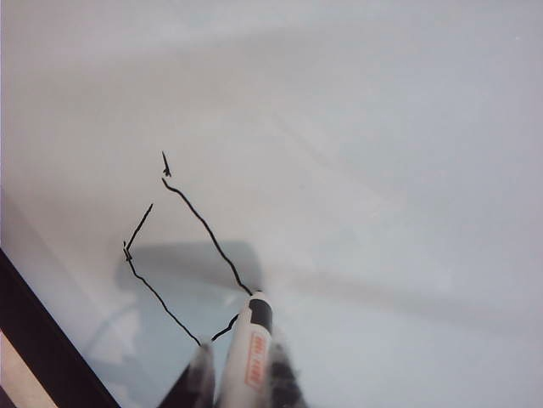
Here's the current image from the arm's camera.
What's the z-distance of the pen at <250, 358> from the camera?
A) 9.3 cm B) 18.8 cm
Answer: A)
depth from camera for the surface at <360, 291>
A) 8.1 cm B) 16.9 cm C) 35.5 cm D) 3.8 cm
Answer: B)
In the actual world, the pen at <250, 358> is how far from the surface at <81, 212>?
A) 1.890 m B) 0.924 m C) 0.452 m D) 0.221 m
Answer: D)
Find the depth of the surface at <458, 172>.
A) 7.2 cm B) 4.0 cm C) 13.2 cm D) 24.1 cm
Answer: C)
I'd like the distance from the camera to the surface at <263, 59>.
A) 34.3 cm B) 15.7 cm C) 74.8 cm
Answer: B)
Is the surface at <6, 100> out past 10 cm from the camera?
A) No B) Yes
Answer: B)
